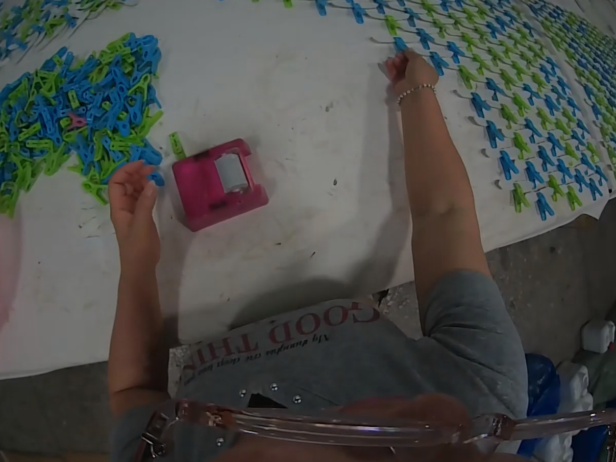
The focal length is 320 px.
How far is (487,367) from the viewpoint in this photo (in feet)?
0.60

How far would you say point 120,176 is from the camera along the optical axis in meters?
0.32

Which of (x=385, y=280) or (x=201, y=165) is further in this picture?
(x=385, y=280)

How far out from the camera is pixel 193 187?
394 millimetres

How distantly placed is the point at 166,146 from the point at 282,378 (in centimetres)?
37.3

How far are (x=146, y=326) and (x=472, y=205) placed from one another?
43.8 centimetres

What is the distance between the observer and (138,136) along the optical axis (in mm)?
421

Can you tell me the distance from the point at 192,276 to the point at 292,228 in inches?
6.16

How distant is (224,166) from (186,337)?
244mm

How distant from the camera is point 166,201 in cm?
42.8

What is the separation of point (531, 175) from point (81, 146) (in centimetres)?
81.1

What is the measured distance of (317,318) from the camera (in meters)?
0.32

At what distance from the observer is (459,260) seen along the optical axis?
0.958 feet

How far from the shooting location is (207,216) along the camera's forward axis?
0.40 m

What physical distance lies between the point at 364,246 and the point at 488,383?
11.39 inches

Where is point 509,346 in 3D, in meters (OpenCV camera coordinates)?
(0.158, 0.087, 0.196)

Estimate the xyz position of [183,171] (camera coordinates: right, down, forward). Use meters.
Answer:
(-0.168, -0.082, 0.398)

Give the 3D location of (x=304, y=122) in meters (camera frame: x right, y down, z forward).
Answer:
(-0.004, -0.167, 0.464)

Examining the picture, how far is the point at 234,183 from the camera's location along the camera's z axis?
0.40 metres
